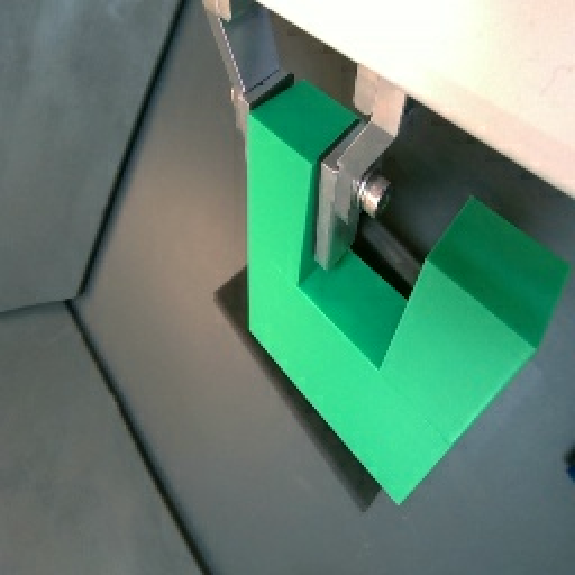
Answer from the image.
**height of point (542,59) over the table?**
~0.127 meters

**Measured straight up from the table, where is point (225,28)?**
~0.107 meters

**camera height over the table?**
~0.200 meters

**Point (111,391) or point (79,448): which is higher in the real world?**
point (79,448)

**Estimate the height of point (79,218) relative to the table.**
~0.019 meters

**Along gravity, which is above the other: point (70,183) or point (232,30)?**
point (232,30)

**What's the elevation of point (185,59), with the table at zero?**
~0.000 meters

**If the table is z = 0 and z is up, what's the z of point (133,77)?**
~0.016 meters

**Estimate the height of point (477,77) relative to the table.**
~0.124 meters

